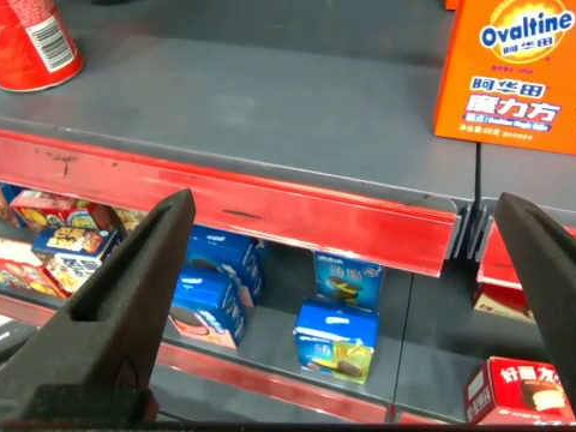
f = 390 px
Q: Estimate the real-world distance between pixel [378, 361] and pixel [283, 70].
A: 43.6 centimeters or so.
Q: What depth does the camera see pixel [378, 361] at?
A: I'd say 56.6 centimeters.
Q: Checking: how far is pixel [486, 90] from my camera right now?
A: Its depth is about 21.5 centimeters.
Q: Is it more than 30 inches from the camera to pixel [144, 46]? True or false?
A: false
